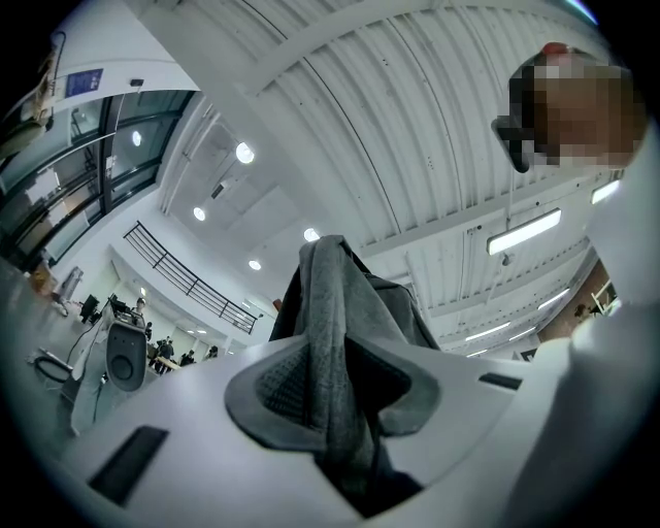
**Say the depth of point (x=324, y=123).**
~43.6in

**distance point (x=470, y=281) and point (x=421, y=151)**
~96.9in

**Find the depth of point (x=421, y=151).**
~45.5in

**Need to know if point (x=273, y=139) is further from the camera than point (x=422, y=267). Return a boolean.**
false

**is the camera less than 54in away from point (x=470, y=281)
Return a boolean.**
false

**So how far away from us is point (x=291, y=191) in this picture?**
~54.9in

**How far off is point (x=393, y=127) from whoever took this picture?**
~41.7in

